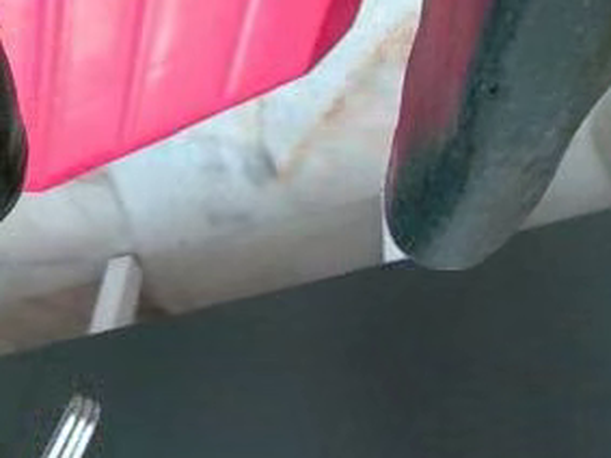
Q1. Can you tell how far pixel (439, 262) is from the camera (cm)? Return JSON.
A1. {"result_cm": 10.1}

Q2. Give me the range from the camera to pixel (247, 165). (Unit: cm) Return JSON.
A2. {"result_cm": 108.3}

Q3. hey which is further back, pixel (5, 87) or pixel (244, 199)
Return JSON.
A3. {"result": "pixel (244, 199)"}

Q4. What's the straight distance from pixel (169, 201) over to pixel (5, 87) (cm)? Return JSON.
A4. {"result_cm": 103.9}

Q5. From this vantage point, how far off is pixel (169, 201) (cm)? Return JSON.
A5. {"result_cm": 112.9}

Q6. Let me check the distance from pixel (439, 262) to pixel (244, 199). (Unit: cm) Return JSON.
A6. {"result_cm": 102.5}

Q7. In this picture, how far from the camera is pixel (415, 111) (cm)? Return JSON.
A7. {"result_cm": 9.2}

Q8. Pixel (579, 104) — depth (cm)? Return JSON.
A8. {"result_cm": 6.9}

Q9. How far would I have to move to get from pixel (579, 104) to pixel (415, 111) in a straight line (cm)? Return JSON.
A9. {"result_cm": 2.5}

